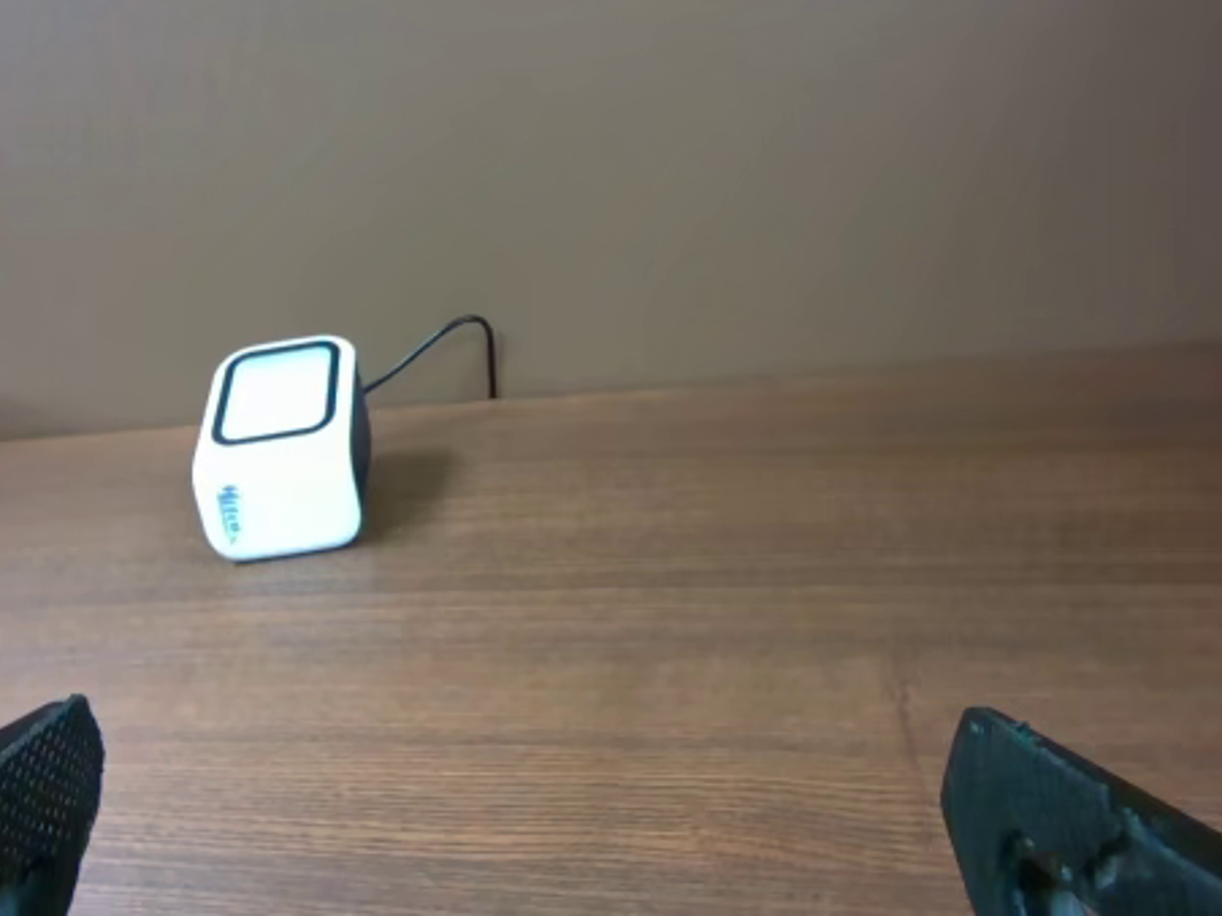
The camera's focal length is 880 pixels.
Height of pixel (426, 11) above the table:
26cm
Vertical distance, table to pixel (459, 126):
19cm
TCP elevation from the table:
19cm
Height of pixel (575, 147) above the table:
17cm
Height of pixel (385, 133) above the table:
20cm
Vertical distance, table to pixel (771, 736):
0cm
